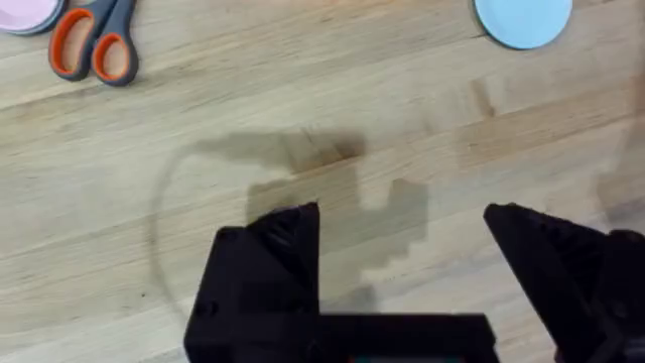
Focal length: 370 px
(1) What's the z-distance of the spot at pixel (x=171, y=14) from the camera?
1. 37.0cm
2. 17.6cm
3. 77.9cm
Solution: 1
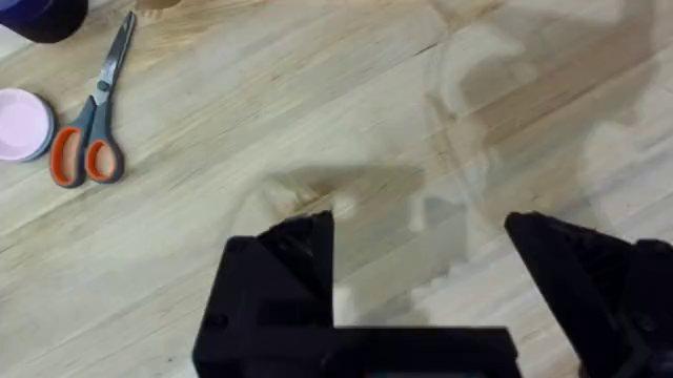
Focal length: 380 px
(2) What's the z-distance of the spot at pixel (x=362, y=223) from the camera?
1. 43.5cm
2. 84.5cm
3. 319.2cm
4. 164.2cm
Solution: 1
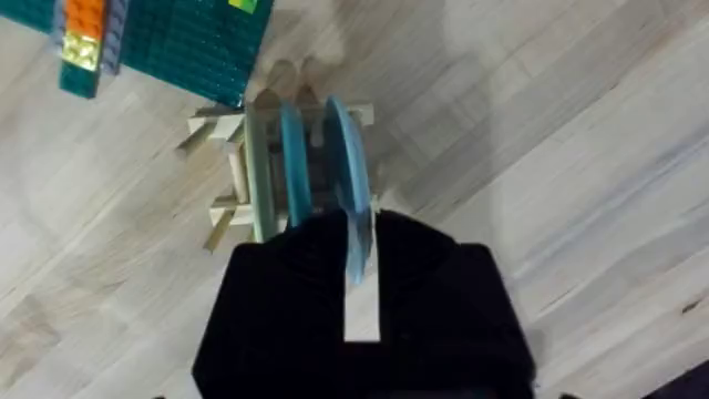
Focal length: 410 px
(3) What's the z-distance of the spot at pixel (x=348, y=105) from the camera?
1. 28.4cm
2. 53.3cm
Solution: 1
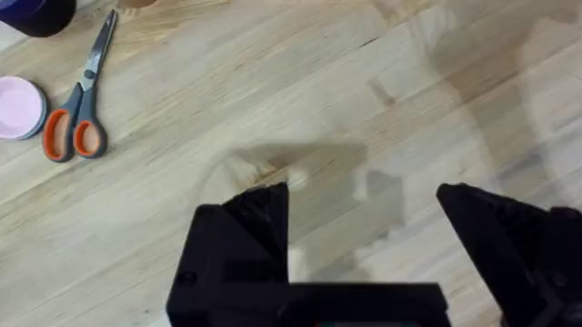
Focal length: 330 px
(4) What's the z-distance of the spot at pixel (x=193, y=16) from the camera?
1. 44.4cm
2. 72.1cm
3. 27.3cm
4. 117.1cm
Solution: 1
